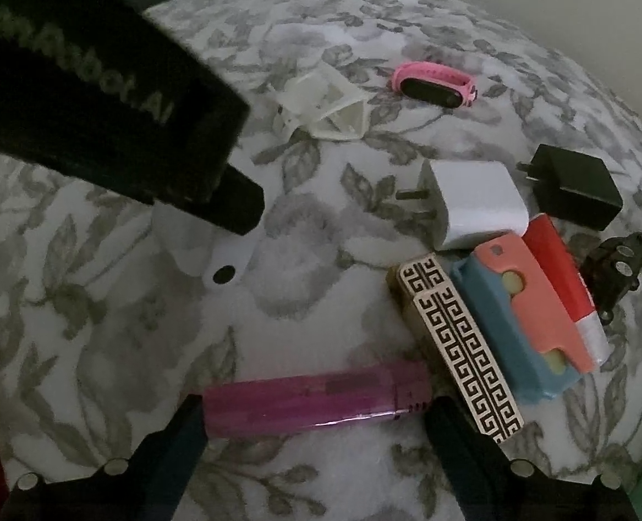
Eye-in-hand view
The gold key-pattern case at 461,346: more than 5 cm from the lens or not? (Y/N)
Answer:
Y
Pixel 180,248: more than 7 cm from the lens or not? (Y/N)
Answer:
Y
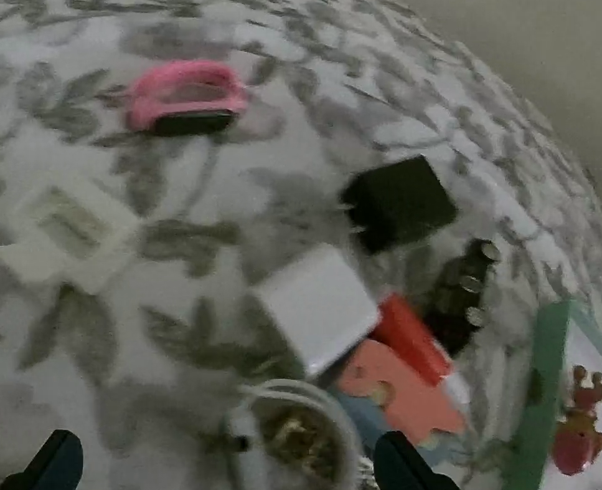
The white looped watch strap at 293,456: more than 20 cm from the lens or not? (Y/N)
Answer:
N
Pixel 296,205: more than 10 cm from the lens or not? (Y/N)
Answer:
Y
